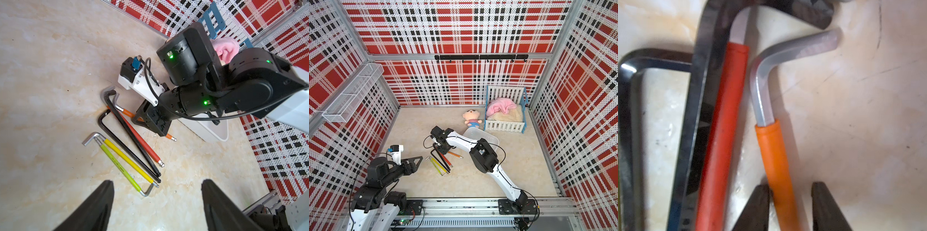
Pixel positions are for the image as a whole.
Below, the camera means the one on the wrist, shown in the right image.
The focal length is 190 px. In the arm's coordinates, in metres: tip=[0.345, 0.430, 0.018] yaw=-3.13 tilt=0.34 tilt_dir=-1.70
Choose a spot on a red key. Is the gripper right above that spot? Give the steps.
Red key: at (721, 130)
Spot straight below the gripper: (796, 201)
Error right in the image ≈ -0.033 m
Error up in the image ≈ 0.038 m
Image right, in the arm's axes = (cos(yaw), sin(yaw)) = (cos(-3.13), sin(-3.13)) = (-1.000, -0.012)
Image up, in the arm's axes = (-sin(yaw), cos(yaw)) = (0.012, -1.000)
Move = error right × image right + error up × image up = -0.033 × (-1.000, -0.012) + 0.038 × (0.012, -1.000) = (0.033, -0.038) m
Target = tip + move = (0.345, 0.430) + (0.033, -0.038) = (0.378, 0.392) m
Length of the move = √(0.033² + (-0.038)²) = 0.050 m
Lined up (within 0.02 m)? 0.050 ≥ 0.02, so no
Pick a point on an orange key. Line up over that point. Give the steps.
Orange key: at (775, 155)
Spot straight below the gripper: (796, 201)
Error right in the image ≈ -0.010 m
Error up in the image ≈ 0.026 m
Image right, in the arm's axes = (cos(yaw), sin(yaw)) = (cos(-3.13), sin(-3.13)) = (-1.000, -0.012)
Image up, in the arm's axes = (-sin(yaw), cos(yaw)) = (0.012, -1.000)
Move = error right × image right + error up × image up = -0.010 × (-1.000, -0.012) + 0.026 × (0.012, -1.000) = (0.010, -0.026) m
Target = tip + move = (0.345, 0.430) + (0.010, -0.026) = (0.355, 0.404) m
Length of the move = √(0.010² + (-0.026)²) = 0.028 m
Lined up to begin with (within 0.02 m)? 0.028 ≥ 0.02, so no
